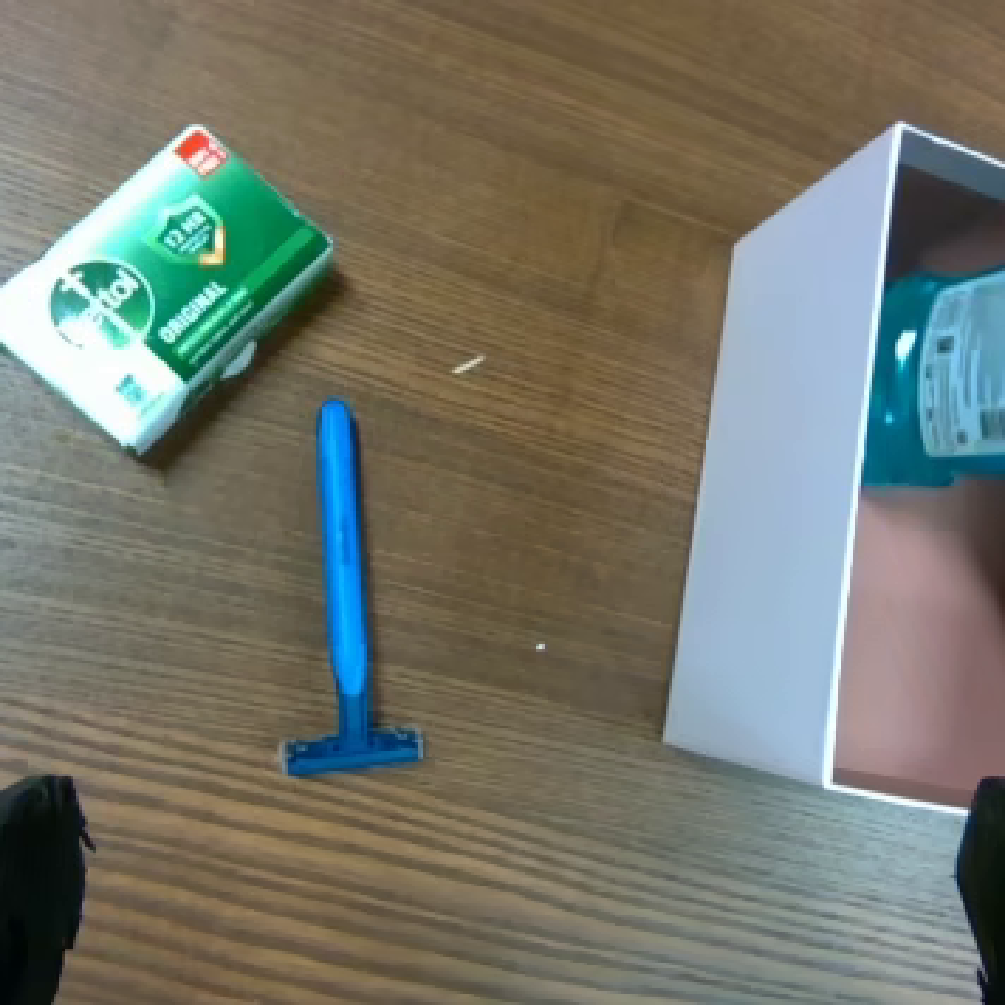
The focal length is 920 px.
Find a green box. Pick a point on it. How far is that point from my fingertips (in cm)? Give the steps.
Where the fingertips would meet: pixel (516, 822), depth ≈ 9.5 cm
Green box: pixel (165, 286), depth ≈ 26.0 cm
Ahead = object depth − fingertip depth = 26.0 − 9.5 = 16.5 cm
Right of the fingertips ≈ -10.2 cm
Down from the fingertips ≈ -9.4 cm
Straight-line distance = √(ahead² + right² + down²) = √(16.5² + (-10.2)² + (-9.4)²) = 21.6 cm
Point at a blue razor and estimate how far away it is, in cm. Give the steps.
Location: (365, 746)
Edge pixels: (352, 413), (352, 769)
Span in pixels = 769 − 413 = 356 px
True span ≈ 11.1 cm
Distance = focal length × true span / span in pixels = 920 × 11.1 / 356 = 28.7 cm
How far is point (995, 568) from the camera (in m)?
0.37
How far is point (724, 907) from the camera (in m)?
0.31
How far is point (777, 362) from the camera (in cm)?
29.6
